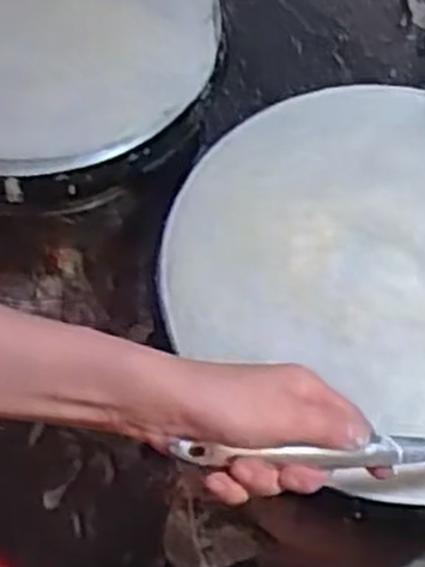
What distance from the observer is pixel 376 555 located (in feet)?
2.924

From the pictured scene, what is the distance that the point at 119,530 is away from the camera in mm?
1583

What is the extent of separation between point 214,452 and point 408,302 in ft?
0.865

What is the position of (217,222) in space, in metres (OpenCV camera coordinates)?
(0.004, -0.052, 0.777)

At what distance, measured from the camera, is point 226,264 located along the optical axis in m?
0.762

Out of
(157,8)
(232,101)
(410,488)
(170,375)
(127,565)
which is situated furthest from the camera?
(127,565)

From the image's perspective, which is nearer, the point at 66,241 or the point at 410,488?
the point at 410,488

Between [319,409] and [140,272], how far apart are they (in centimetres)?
51.1

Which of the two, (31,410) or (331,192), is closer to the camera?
(31,410)

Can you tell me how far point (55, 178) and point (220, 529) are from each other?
1.281 feet

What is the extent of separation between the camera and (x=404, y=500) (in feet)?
2.247

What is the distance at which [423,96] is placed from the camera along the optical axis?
85.9cm

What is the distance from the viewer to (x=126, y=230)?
975 mm

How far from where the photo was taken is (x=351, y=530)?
2.723 ft

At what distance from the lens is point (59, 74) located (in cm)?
86.4

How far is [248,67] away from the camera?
1.180 metres

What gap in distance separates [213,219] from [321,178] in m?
0.102

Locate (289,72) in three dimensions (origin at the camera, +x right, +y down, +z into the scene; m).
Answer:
(0.095, -0.260, 1.130)

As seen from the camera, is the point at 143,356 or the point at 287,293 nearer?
the point at 143,356

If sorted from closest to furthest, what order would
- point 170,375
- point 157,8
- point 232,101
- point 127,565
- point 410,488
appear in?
point 170,375, point 410,488, point 157,8, point 232,101, point 127,565

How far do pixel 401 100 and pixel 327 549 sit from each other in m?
0.435

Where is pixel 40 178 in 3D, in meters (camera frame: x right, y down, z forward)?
(-0.152, -0.093, 0.813)

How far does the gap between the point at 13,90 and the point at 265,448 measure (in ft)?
1.492
